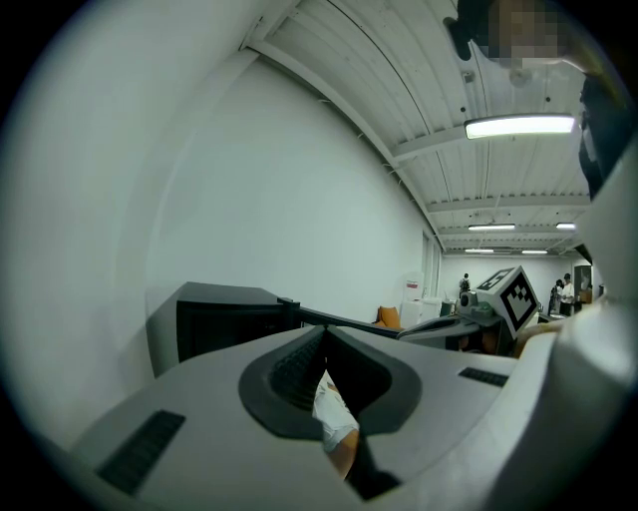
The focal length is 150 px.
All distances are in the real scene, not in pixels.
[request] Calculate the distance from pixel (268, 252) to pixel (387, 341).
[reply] 840 mm
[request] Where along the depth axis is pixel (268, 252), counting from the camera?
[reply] 839 mm
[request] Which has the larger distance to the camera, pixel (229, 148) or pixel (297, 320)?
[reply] pixel (229, 148)
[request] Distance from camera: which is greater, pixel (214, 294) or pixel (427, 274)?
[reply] pixel (427, 274)
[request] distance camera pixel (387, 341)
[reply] 77 mm
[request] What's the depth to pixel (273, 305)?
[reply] 495 mm
